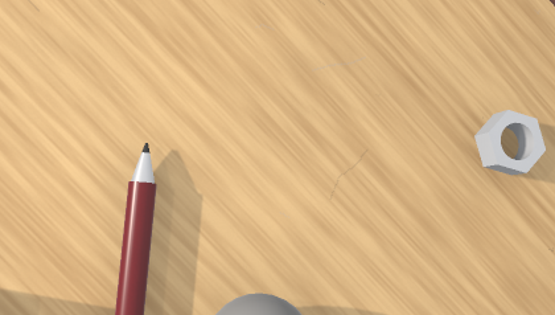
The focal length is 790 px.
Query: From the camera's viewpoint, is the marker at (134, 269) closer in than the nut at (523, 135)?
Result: Yep
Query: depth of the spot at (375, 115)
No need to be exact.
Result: 35 cm
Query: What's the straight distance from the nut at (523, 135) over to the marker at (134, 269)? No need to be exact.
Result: 18 cm
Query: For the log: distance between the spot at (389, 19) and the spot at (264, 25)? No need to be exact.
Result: 6 cm
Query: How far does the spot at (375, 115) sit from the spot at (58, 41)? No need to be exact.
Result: 14 cm
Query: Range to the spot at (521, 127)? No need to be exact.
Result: 36 cm
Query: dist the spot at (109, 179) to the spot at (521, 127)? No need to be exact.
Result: 18 cm
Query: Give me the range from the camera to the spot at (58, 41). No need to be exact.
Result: 32 cm
